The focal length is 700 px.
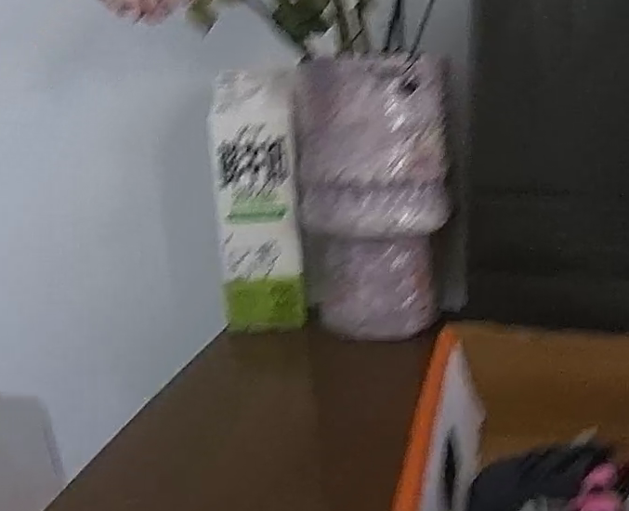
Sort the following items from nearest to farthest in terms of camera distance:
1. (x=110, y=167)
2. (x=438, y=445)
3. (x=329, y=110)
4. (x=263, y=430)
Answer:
(x=438, y=445) < (x=263, y=430) < (x=329, y=110) < (x=110, y=167)

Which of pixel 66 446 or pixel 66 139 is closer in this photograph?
pixel 66 139

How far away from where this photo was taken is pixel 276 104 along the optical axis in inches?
23.70

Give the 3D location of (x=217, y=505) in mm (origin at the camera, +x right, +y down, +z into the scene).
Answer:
(-58, 141, 377)

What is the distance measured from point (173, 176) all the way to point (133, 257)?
4.34 inches

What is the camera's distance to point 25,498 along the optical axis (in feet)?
3.14

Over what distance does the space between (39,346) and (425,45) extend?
0.61 meters

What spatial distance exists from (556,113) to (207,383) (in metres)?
0.35

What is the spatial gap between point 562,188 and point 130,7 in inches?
14.04

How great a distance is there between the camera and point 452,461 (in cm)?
33.2

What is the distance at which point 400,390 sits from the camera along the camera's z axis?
50.1cm

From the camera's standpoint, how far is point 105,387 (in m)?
0.85

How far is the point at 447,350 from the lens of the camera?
38.9 centimetres

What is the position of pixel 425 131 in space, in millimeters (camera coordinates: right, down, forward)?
(87, -101, 551)

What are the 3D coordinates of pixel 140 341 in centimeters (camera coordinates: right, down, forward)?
(-21.1, 9.8, 81.6)

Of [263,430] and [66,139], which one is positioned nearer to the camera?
[263,430]

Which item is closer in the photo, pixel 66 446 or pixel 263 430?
pixel 263 430

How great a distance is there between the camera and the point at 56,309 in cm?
84.3

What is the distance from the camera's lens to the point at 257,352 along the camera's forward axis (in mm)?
592

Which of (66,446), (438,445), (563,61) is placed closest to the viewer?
(438,445)

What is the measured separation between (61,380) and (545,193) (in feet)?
2.16

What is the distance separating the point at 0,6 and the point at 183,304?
443 mm

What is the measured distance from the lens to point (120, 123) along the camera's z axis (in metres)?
0.75
